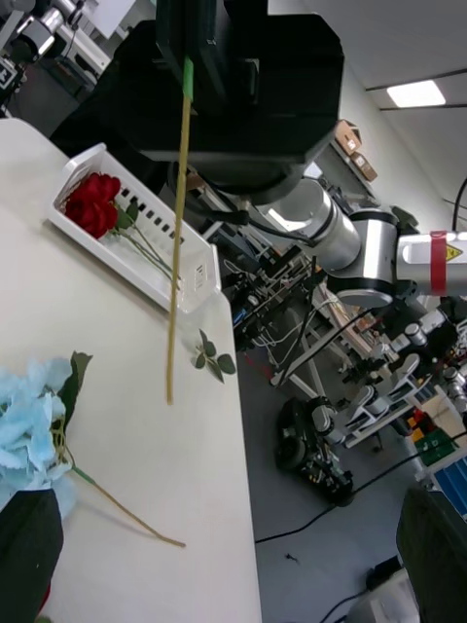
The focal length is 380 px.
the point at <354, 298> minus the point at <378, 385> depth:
-187 centimeters.
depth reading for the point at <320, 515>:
222 centimeters.
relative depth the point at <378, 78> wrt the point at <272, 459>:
254 centimeters.
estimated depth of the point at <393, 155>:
500 centimeters.
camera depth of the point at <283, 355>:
345 centimeters.
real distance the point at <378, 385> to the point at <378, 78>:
431 centimeters.
